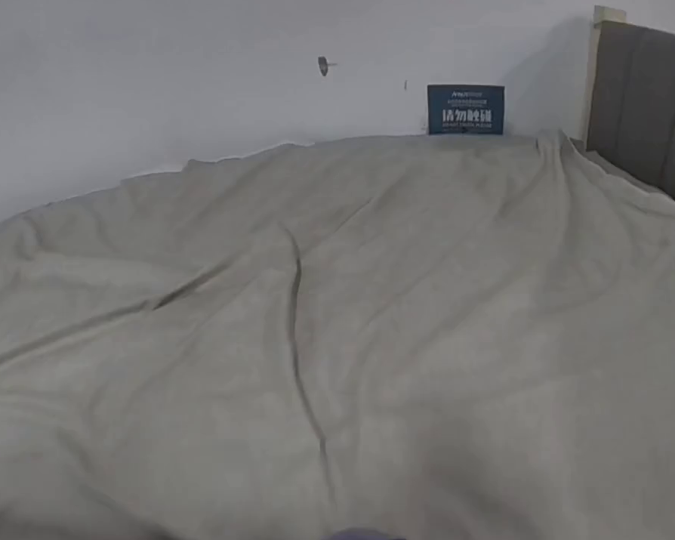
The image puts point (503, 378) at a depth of 0.336 metres.
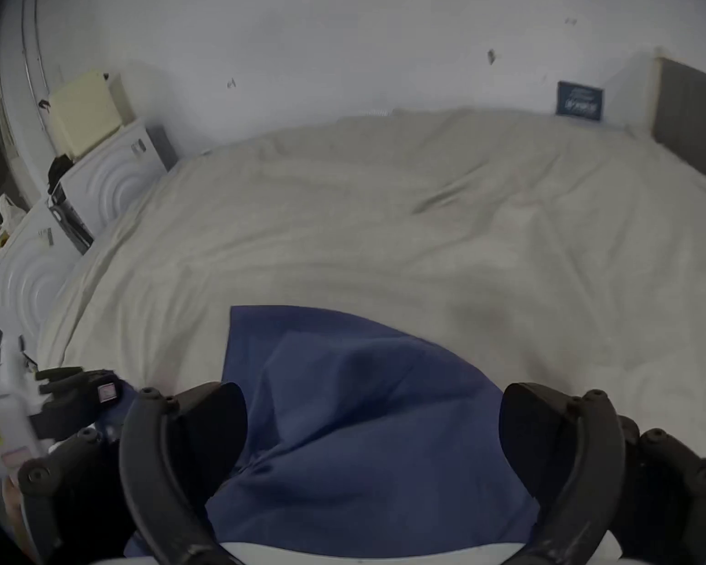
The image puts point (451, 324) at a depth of 0.212 metres.
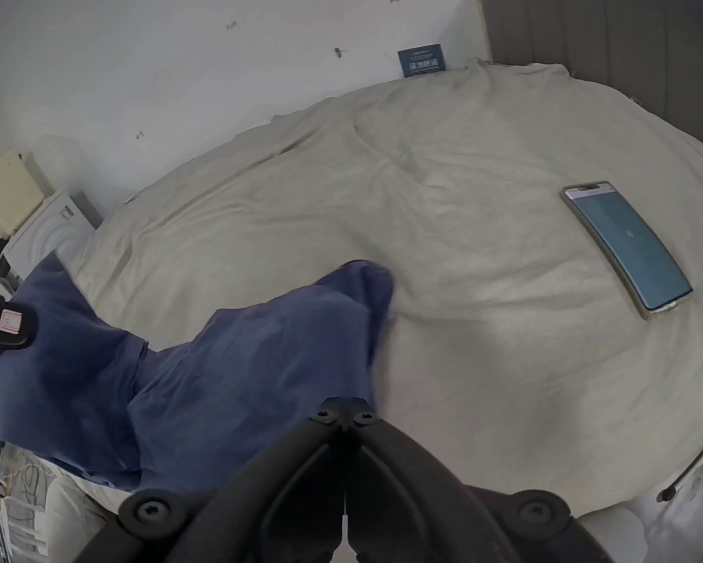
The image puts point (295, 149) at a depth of 0.512 metres.
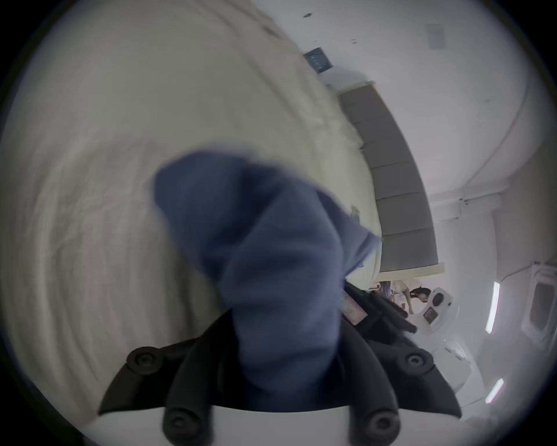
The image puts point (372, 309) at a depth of 0.132 metres.
